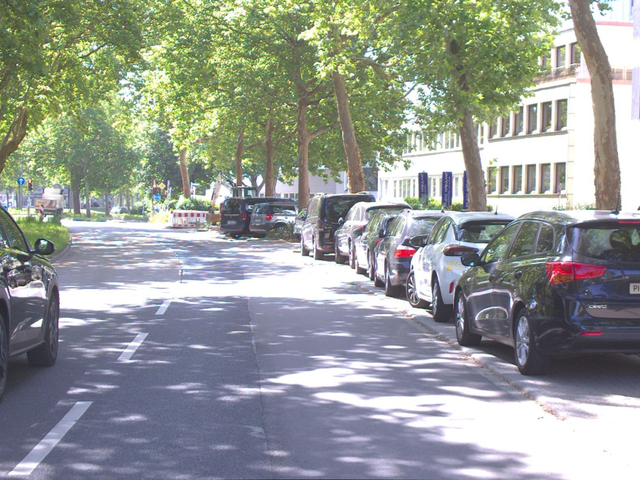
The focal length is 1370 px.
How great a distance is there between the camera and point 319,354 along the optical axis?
1408cm

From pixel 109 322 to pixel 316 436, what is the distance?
31.7 feet

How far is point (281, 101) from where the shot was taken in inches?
2519

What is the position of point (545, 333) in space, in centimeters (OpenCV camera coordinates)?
(193, 79, 1174)

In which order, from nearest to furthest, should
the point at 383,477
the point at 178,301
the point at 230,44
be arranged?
the point at 383,477 < the point at 178,301 < the point at 230,44

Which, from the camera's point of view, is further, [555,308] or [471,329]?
[471,329]

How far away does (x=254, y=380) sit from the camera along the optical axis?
1193cm

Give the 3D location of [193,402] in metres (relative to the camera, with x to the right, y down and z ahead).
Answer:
(-0.97, 1.24, 10.52)

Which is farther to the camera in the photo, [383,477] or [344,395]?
[344,395]

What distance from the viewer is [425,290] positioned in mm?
20528

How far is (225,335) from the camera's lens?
54.7ft

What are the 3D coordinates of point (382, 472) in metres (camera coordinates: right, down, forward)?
(0.35, 1.29, 7.67)

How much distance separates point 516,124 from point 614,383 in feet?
190

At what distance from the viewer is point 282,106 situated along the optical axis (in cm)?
6910

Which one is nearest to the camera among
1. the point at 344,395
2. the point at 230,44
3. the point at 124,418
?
the point at 124,418

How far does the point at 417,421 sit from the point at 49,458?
8.93 ft

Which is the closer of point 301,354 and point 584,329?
point 584,329

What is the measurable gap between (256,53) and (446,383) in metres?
53.1

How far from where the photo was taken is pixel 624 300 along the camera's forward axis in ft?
37.8

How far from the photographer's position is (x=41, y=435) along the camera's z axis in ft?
29.1

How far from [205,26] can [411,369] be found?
158 feet

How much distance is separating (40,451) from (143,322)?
32.1 ft

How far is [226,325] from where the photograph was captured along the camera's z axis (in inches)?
689
